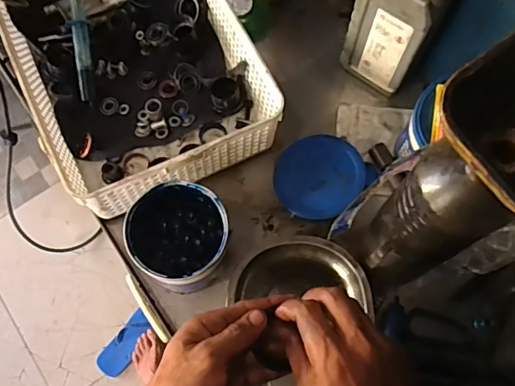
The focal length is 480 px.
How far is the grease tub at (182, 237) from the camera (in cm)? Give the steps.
Opposite edges: (176, 182), (176, 292)
Physical size ≈ 11.9 cm
Size in pixels = 292 - 182 = 110 px
Depth = focal length · physical size / size in pixels = 480 · 11.9 / 110 = 51.9 cm
